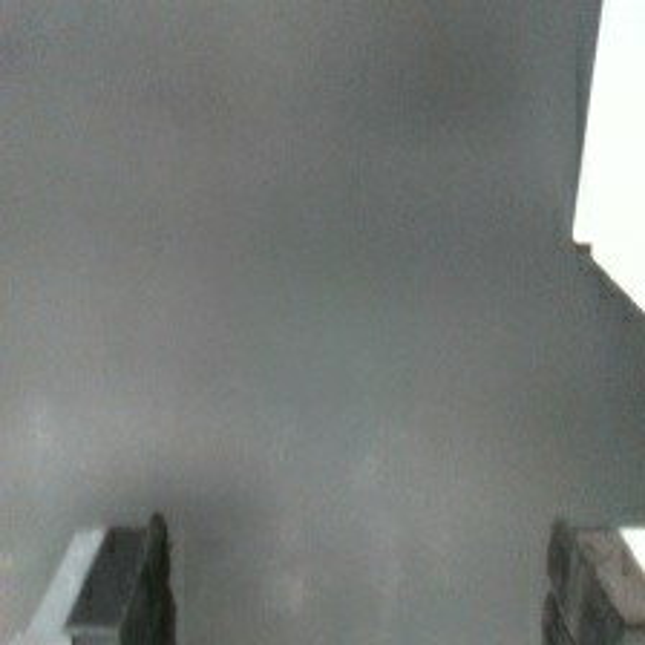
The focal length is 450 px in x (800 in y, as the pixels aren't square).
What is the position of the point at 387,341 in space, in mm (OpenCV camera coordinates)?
(18, 4, 136)

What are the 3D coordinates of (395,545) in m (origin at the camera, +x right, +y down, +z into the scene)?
(0.023, 0.043, 0.152)

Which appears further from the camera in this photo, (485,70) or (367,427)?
(367,427)

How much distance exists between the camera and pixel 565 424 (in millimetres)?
142

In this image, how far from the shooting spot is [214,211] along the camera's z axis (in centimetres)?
12.8

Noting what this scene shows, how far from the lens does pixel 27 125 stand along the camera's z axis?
123 millimetres

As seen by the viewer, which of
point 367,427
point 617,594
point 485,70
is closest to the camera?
point 617,594

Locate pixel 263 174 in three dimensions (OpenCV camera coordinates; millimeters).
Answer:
(-18, -22, 126)

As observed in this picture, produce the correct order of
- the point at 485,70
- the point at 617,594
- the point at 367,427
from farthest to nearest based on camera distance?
1. the point at 367,427
2. the point at 485,70
3. the point at 617,594

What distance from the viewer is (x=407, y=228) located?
0.423ft

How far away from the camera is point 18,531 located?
150 mm

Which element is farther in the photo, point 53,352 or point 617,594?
point 53,352

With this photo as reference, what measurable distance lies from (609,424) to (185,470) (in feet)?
0.44

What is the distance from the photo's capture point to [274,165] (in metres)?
0.12

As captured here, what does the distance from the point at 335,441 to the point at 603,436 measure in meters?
0.08

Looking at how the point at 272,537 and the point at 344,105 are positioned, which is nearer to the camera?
the point at 344,105

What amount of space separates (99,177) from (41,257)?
0.076ft

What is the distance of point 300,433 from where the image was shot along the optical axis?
0.469ft

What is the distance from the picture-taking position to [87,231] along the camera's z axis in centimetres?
12.9

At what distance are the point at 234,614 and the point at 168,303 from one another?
66mm

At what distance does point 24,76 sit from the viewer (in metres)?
0.12

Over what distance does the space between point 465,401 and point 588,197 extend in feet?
0.15

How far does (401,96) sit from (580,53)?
47 millimetres
